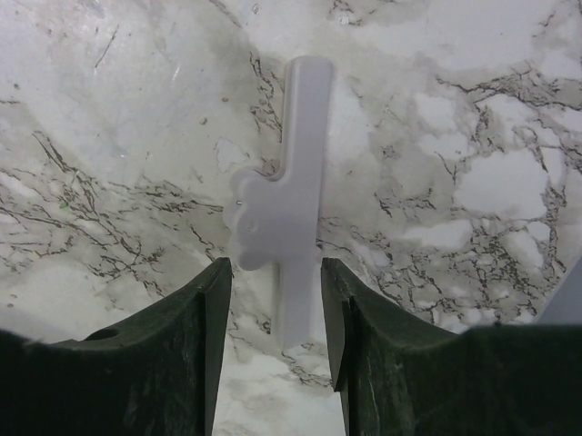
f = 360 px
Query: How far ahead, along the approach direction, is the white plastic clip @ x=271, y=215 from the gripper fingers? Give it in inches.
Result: ~1.2 inches
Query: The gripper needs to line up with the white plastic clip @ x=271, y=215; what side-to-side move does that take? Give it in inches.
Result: left: 0.1 inches
